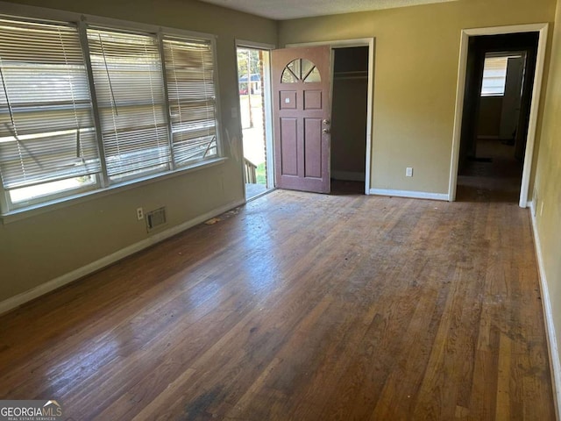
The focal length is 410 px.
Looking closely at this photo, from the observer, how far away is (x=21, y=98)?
2840 mm

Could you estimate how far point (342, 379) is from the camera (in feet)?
6.95

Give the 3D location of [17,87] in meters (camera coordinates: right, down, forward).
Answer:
(-1.79, -0.84, 2.81)

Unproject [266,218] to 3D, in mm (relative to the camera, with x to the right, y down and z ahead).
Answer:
(-158, 97, 4797)

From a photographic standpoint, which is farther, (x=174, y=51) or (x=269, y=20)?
(x=269, y=20)

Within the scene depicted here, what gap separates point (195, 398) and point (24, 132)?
219 cm

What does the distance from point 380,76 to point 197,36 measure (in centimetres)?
238

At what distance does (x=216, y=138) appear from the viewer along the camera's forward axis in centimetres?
488

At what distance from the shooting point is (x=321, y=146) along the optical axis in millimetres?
5660

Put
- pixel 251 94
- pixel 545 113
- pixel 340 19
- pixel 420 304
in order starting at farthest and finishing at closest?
pixel 251 94
pixel 340 19
pixel 545 113
pixel 420 304

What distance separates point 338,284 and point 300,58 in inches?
137

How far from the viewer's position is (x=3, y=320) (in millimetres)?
2768

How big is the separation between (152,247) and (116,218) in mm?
490

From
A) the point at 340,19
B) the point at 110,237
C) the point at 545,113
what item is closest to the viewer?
the point at 110,237

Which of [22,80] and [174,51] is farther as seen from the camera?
[174,51]

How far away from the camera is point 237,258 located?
3.68 m

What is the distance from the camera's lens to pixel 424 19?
4.89 m

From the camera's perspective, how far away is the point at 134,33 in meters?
3.67

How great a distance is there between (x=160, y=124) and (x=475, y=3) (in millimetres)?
3722

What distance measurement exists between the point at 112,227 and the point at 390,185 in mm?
3606

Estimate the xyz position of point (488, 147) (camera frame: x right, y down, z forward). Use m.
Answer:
(4.76, -1.43, 9.44)

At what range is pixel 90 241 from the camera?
11.3 feet

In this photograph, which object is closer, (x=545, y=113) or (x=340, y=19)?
(x=545, y=113)
